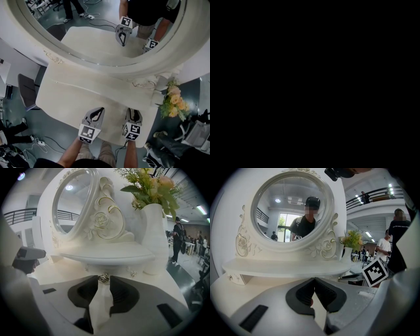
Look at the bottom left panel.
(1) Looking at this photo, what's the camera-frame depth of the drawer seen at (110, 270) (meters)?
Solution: About 0.112 m from the camera.
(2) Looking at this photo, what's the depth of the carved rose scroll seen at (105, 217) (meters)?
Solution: About 0.159 m from the camera.
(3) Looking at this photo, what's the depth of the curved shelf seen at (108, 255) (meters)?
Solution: About 0.092 m from the camera.
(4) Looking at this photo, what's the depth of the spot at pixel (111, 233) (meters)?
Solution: About 0.185 m from the camera.
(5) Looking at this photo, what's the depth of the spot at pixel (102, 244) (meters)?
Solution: About 0.212 m from the camera.
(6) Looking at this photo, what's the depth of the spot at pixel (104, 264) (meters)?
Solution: About 0.083 m from the camera.
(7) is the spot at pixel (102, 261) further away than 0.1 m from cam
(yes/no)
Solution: no
